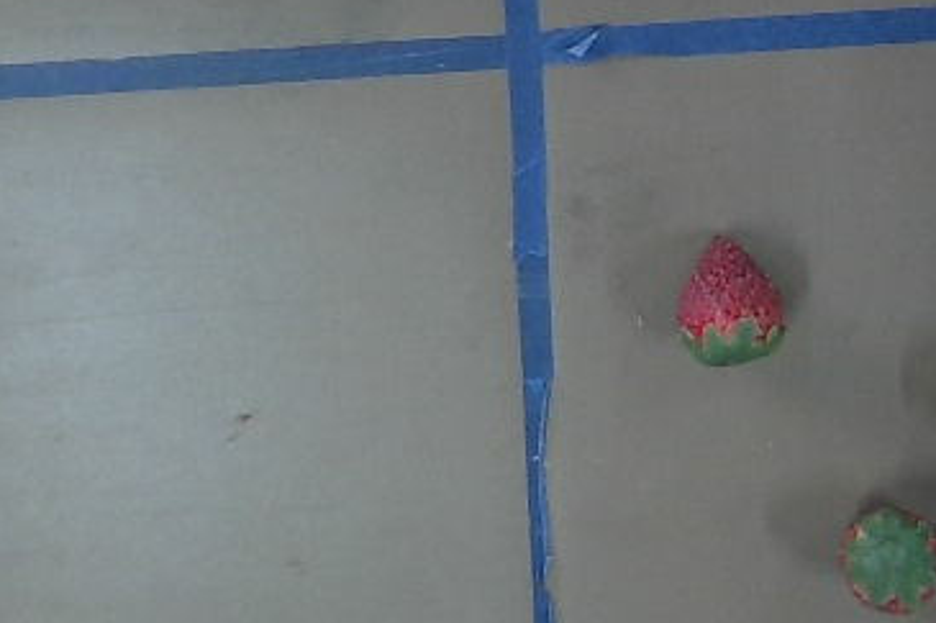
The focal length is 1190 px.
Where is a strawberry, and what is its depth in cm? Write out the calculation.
Location: (727, 311)
Edges: (690, 274), (768, 352)
Span in pixels = sqrt((768 - 690)**2 + (352 - 274)**2) = 110 px
Actual span ~ 3.1 cm
Depth = focal length * actual span / span in pixels = 1190 * 3.1 / 110 = 33.5 cm
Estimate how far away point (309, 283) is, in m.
0.36
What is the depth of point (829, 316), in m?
0.36
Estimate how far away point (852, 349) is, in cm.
36.7
